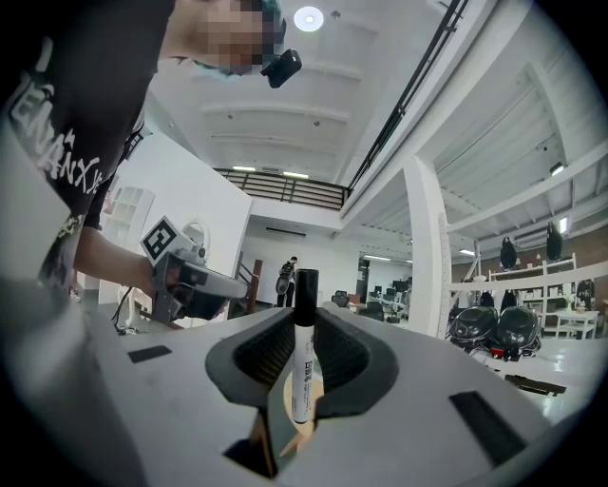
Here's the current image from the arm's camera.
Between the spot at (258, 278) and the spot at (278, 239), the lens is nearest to the spot at (258, 278).
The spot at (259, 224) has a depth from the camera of 4.5m.
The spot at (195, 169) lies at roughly 1.9m from the camera.
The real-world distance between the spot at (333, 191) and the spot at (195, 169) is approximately 3.3m.
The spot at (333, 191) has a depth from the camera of 3.9m.
